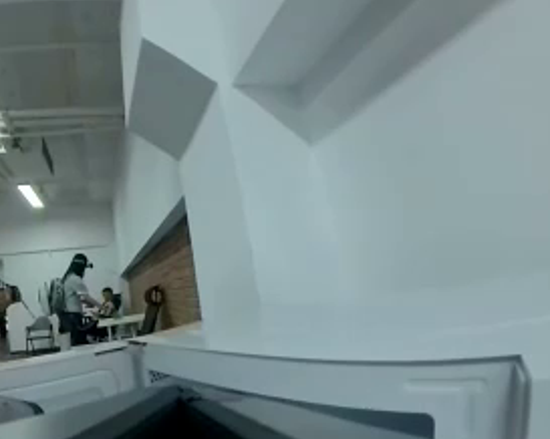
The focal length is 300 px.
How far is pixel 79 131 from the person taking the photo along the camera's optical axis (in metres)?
2.53

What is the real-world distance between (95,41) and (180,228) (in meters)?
1.79

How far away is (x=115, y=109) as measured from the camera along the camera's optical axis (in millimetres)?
2539

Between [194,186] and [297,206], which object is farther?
[194,186]

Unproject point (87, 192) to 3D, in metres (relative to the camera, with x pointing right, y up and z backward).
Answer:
(-2.720, 0.442, -3.891)

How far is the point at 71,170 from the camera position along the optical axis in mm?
3422

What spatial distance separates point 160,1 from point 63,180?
380.8 centimetres

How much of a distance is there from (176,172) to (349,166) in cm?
78.2

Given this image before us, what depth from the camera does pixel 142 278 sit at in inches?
116.58

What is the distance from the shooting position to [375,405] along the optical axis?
0.537 feet

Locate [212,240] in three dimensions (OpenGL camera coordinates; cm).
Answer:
(-14.6, -5.0, -71.5)

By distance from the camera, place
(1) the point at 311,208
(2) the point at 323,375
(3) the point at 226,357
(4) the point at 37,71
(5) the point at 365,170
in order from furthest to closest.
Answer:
1. (4) the point at 37,71
2. (1) the point at 311,208
3. (5) the point at 365,170
4. (3) the point at 226,357
5. (2) the point at 323,375

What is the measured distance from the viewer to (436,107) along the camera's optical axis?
438 mm

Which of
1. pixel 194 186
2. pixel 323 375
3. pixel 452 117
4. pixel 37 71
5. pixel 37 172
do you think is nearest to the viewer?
pixel 323 375

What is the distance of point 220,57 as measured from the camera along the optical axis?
62.9cm

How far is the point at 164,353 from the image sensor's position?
0.27 m

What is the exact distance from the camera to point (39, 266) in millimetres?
3412

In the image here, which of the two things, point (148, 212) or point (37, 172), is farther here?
point (37, 172)

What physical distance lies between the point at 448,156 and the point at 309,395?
38.8 centimetres

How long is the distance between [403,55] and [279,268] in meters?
0.41

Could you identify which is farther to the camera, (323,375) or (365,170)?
(365,170)

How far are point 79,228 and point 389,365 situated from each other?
4.69m

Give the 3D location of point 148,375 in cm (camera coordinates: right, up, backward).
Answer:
(-13.1, -17.4, -28.8)
